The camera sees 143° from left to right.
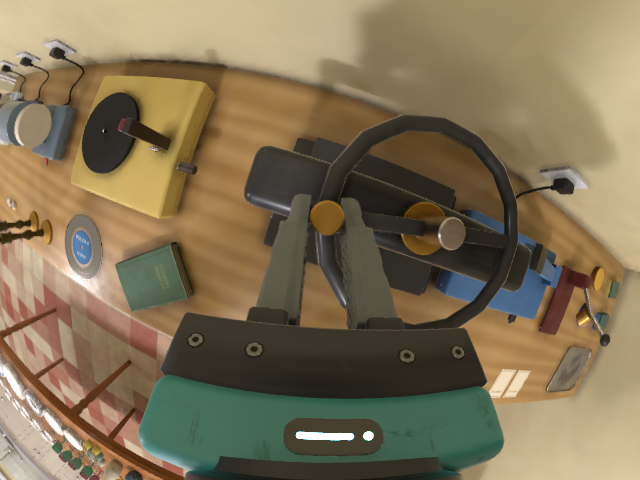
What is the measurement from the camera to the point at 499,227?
1.358 feet

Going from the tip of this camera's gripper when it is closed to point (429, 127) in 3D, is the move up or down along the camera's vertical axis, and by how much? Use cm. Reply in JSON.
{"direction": "up", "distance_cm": 6.4}

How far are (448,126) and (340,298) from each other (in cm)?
15.6

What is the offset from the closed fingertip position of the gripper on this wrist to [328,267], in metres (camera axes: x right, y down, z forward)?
(0.002, 0.040, 0.012)

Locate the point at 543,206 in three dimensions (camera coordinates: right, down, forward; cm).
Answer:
(56.3, -8.4, 47.2)

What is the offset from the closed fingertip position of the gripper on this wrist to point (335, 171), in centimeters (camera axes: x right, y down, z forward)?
(0.7, -2.6, 0.4)

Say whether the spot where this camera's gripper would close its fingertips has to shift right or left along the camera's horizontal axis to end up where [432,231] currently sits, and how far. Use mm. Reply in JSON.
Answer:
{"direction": "right", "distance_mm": 73}

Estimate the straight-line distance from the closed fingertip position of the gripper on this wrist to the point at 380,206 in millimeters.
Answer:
61

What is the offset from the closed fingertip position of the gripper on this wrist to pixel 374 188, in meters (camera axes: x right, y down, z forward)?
(0.041, -0.021, 0.038)

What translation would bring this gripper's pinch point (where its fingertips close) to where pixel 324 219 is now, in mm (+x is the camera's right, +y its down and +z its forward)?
(-1, 11, -35)

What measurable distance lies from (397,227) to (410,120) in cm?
8.1

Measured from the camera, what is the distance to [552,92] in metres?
0.18

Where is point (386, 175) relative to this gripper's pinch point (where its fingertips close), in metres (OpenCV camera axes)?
(0.099, -0.079, 0.213)

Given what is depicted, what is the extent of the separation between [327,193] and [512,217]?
162 millimetres

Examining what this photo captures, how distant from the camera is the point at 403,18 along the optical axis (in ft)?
0.64

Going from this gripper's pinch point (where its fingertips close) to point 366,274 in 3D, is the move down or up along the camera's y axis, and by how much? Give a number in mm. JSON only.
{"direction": "down", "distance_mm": 34}

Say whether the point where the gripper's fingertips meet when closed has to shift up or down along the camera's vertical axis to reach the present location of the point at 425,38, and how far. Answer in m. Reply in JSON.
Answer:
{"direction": "up", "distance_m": 0.211}

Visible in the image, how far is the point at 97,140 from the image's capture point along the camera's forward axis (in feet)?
1.16

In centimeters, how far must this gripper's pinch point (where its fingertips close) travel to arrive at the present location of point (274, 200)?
5.6

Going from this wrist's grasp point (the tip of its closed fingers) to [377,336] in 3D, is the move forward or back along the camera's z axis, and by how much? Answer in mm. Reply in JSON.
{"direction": "back", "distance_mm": 105}
